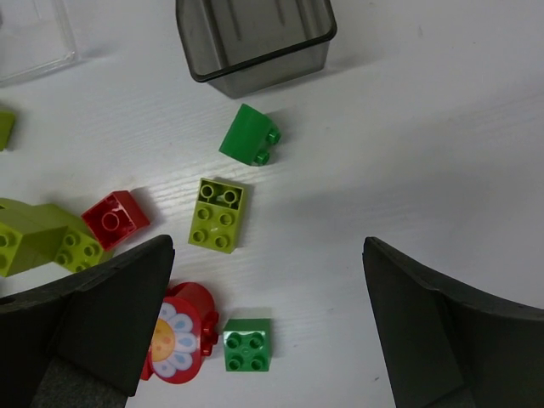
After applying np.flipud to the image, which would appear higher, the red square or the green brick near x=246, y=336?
the green brick
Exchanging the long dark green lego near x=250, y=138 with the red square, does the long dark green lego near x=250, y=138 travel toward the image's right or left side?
left
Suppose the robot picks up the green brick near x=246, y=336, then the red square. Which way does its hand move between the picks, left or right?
left
